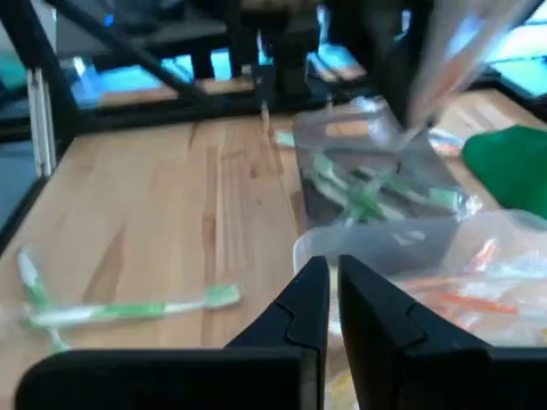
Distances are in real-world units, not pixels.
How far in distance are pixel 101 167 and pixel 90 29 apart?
7.47 inches

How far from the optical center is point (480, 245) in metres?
0.282

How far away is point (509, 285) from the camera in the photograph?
234mm

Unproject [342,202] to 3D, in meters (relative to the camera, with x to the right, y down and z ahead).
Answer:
(0.077, -0.003, 0.404)

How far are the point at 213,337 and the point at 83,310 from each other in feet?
0.403

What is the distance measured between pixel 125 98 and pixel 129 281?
1.413 feet

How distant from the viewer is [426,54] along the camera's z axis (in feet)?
0.548

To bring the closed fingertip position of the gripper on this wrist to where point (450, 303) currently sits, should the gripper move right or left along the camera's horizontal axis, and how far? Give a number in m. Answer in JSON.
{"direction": "right", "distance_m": 0.103}

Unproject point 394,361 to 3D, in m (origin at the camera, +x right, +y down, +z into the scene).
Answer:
(0.019, 0.025, 0.057)

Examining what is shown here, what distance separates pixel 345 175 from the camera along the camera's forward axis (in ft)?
1.392

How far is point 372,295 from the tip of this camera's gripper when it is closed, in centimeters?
3.3

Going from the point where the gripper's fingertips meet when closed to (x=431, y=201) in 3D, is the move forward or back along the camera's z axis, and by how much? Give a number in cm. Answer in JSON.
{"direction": "forward", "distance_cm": 20.0}

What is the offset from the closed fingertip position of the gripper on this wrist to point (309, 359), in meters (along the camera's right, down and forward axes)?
(-0.016, -0.003, -0.071)

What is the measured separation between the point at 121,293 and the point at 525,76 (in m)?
3.488

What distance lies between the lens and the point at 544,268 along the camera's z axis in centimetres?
22.8

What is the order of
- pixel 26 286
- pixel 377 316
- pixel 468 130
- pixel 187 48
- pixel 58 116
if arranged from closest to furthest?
pixel 377 316, pixel 26 286, pixel 468 130, pixel 58 116, pixel 187 48

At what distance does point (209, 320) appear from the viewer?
1.052ft

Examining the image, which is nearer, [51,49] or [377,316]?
[377,316]

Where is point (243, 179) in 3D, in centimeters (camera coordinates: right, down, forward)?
(-3.8, -3.3, 48.3)

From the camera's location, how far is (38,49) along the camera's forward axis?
0.522 metres

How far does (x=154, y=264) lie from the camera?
14.90 inches

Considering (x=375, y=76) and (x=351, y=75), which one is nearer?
(x=375, y=76)

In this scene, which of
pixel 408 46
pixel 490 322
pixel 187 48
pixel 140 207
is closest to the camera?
pixel 408 46

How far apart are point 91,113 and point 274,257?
435mm

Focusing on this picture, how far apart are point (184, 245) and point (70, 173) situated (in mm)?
241

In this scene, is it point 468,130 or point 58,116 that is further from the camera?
point 58,116

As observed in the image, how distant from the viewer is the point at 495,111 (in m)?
0.568
